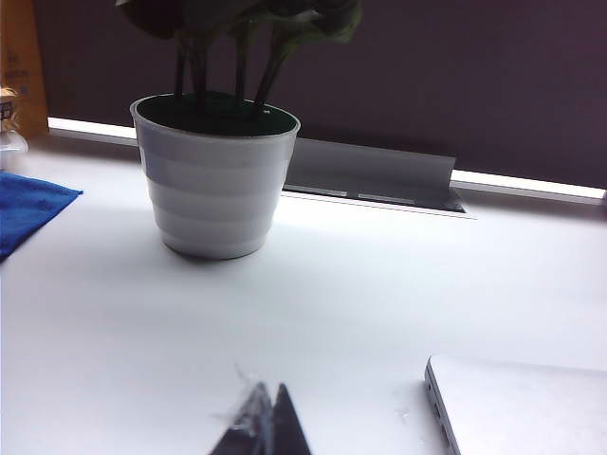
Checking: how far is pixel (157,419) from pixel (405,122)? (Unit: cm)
58.9 cm

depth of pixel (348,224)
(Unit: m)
0.559 m

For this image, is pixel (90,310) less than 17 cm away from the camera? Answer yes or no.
no

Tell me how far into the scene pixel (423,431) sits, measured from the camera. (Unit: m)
0.288 m

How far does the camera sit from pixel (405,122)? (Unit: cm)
71.4 cm

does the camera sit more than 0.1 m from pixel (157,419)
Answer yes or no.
yes

